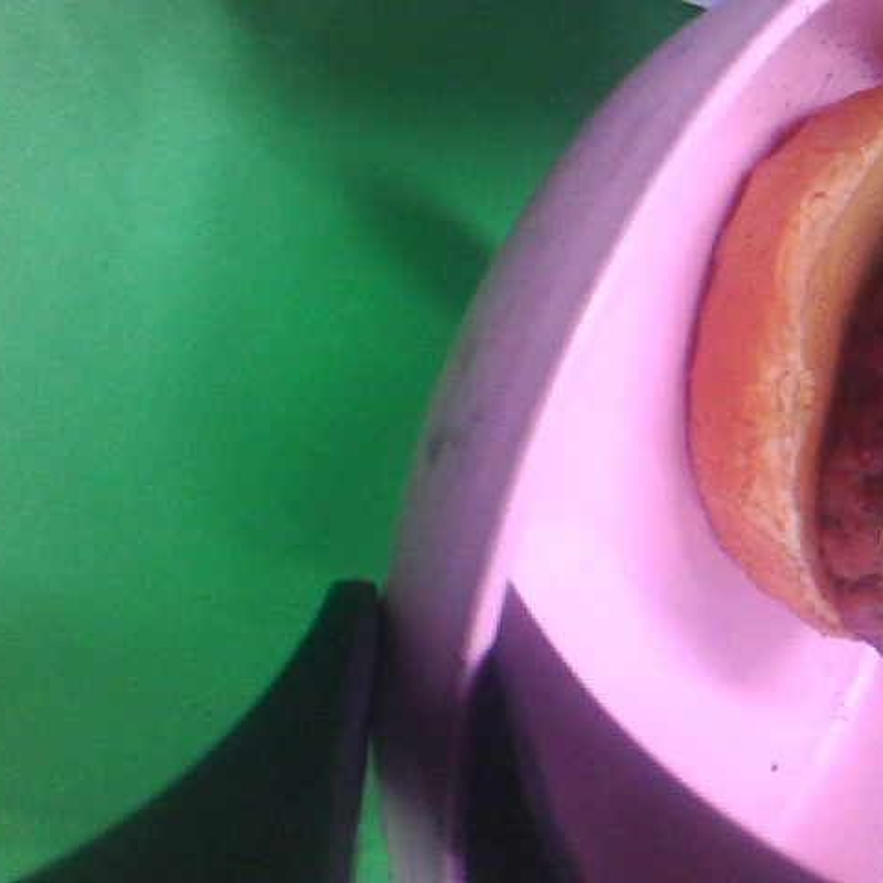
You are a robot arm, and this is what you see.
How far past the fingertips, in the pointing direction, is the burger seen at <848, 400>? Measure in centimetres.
approx. 3.4cm
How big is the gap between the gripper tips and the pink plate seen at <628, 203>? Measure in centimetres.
approx. 6.3cm
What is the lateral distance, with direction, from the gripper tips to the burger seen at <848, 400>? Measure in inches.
right by 2.7in
